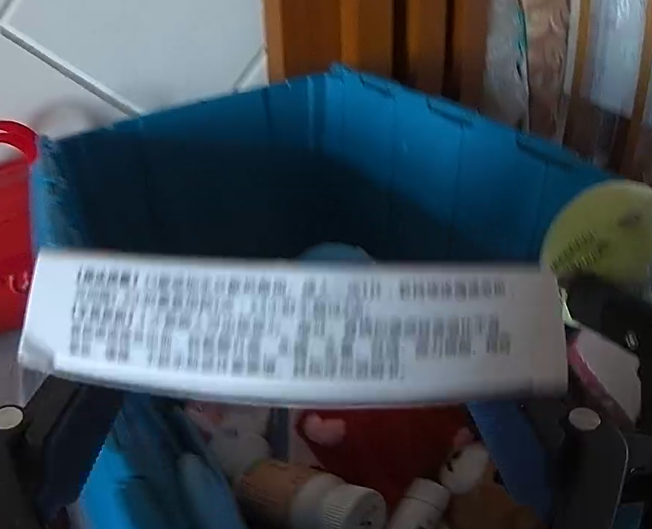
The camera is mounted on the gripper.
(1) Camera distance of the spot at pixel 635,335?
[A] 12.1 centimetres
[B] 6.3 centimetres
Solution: [A]
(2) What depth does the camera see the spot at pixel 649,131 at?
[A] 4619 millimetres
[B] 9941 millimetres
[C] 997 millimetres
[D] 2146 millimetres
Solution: [C]
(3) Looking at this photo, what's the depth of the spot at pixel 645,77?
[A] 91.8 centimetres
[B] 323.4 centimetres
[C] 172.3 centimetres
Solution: [A]
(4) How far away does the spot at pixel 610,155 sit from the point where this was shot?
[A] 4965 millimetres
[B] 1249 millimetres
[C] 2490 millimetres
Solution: [B]
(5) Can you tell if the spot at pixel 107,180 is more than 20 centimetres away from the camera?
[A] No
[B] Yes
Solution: [B]
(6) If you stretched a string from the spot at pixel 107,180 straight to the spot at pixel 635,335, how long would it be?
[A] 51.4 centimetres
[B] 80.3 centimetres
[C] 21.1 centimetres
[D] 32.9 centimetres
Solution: [A]
